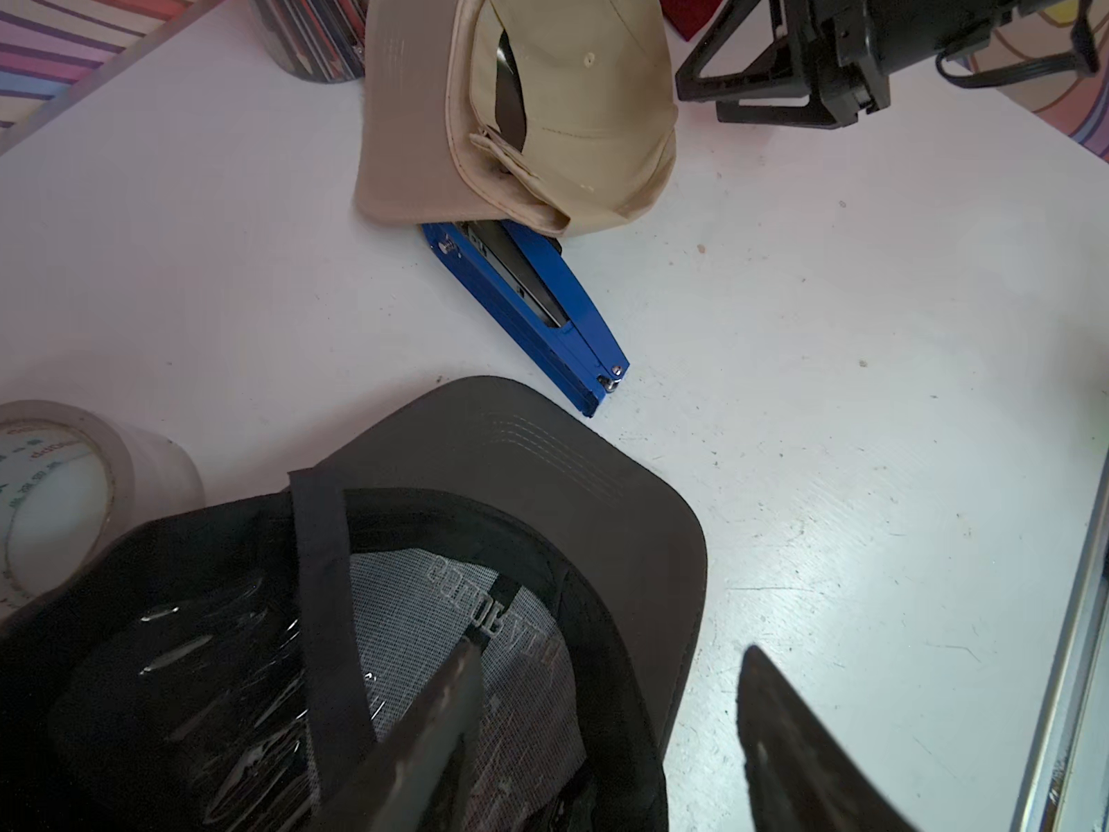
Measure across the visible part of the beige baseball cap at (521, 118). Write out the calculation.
True span ≈ 21.1 cm
Opposite edges: (364, 118), (675, 118)
Apparent span = 675 - 364 = 311 px
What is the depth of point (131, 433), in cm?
22.1
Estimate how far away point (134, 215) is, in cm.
29.1
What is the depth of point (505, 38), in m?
0.287
